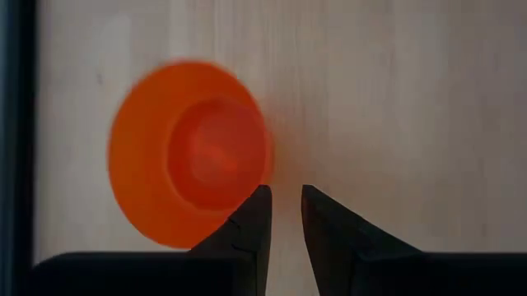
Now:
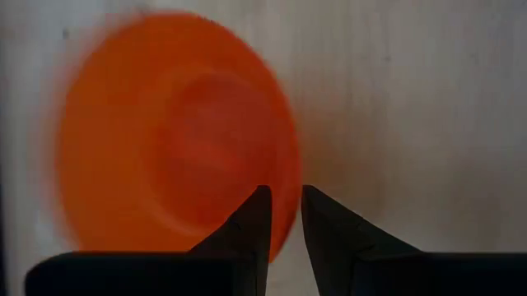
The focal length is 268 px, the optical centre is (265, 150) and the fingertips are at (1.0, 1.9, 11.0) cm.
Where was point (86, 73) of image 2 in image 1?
[125, 108]
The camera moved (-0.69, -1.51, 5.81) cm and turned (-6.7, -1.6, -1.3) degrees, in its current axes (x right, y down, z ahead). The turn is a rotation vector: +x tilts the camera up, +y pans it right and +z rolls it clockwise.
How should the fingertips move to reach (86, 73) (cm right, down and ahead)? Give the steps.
Same point in image 1: (125, 108)
Lens distortion: small
Without the rotation = (125, 108) rotated by (6.7, 1.6, 1.3) degrees = (132, 73)
Disparity in x = 132 - 86 = 46 px
Pixels from centre = 132 - 265 = -133 px
Depth = (focal length × move right - pixels from centre × move ahead) / disparity = (268 × (-0.69) - (-133) × 5.81) / 46 = (-184.92 - (-772.73)) / 46 = 587.81 / 46 = 12.8 cm
Right of the camera ≈ -8.7 cm
Down from the camera ≈ -3.7 cm
Offset = (right, down, depth) - fingertips = (-8.7, -3.7, 12.8) - (1.0, 1.9, 11.0) = (-9.7, -5.6, 1.8) cm
Between the fingers? no
